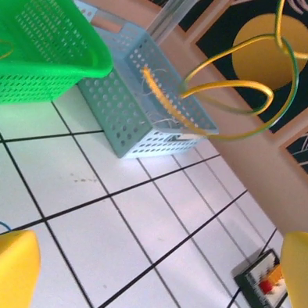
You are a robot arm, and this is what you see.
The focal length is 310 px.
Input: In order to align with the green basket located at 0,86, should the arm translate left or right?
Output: left
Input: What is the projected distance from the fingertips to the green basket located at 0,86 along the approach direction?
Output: around 23.6cm
